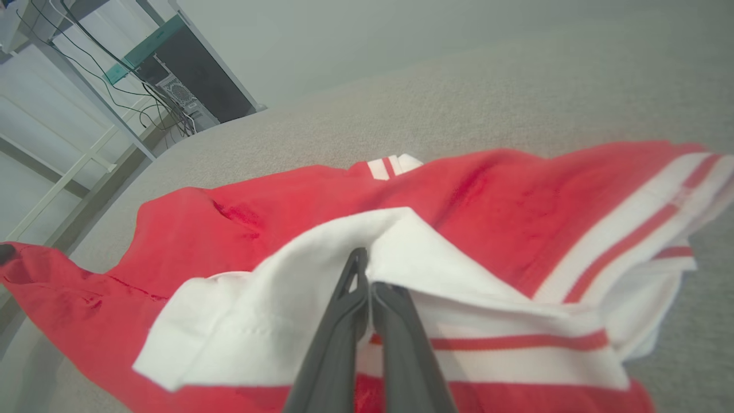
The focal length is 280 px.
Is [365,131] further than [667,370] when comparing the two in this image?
Yes

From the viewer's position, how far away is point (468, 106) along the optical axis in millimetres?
202

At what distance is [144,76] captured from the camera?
0.94m

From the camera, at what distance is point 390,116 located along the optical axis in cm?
23.9

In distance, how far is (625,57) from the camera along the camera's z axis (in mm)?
170

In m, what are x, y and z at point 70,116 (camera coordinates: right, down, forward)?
(-1.400, -0.420, 1.275)

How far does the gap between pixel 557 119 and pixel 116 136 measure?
6.147ft

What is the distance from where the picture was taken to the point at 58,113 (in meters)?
1.25

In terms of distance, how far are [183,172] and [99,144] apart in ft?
4.72

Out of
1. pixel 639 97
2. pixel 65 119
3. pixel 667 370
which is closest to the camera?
pixel 667 370

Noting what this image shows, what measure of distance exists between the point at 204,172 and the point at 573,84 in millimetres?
375

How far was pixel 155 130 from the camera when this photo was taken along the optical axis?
1422 mm

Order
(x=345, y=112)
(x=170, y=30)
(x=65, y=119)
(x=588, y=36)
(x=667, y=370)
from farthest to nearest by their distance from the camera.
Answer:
1. (x=65, y=119)
2. (x=170, y=30)
3. (x=345, y=112)
4. (x=588, y=36)
5. (x=667, y=370)

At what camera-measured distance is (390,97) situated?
26.4 cm

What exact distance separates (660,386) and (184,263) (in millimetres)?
238

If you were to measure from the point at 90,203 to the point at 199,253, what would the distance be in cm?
164.1

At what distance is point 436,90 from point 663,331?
206mm

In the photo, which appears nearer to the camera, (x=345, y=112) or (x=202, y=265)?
(x=202, y=265)

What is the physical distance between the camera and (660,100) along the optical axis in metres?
0.14

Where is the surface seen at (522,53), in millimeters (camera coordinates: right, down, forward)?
(124, -120, 221)

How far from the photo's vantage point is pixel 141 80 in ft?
3.09

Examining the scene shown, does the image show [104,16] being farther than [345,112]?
Yes

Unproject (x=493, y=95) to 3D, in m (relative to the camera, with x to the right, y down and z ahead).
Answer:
(0.090, -0.077, 0.199)
